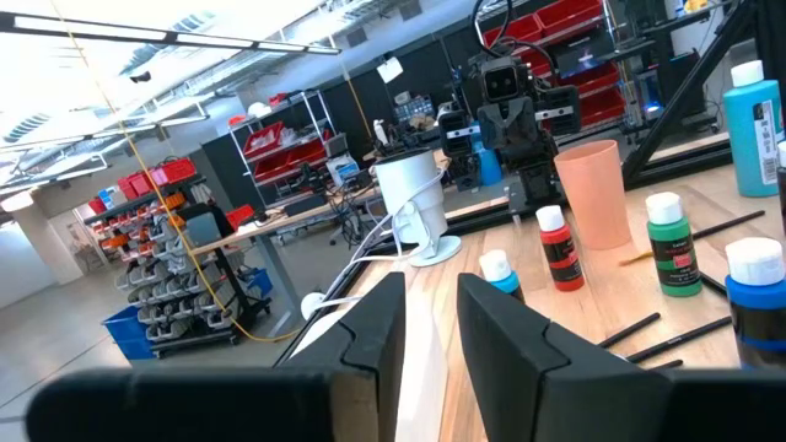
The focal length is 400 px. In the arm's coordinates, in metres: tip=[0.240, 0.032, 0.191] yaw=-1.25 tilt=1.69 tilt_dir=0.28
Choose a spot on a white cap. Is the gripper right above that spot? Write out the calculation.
White cap: pixel (754, 253)
Going straight down, the gripper lands: below the picture
Error right in the picture ≈ 0.192 m
Error up in the picture ≈ 0.135 m
Picture right, in the arm's axes = (cos(yaw), sin(yaw)) = (cos(-1.25), sin(-1.25)) = (0.315, -0.949)
Picture up, in the arm's axes = (-sin(yaw), cos(yaw)) = (0.949, 0.315)
Move = error right * picture right + error up * picture up = 0.192 * (0.315, -0.949) + 0.135 * (0.949, 0.315) = (0.189, -0.140) m
Goal = tip + move = (0.240, 0.032) + (0.189, -0.140) = (0.429, -0.108) m
Distance to move = sqrt(0.189^2 + (-0.140)^2) = 0.235 m
Lined up (within 0.02 m)? 0.235 >= 0.02, so no
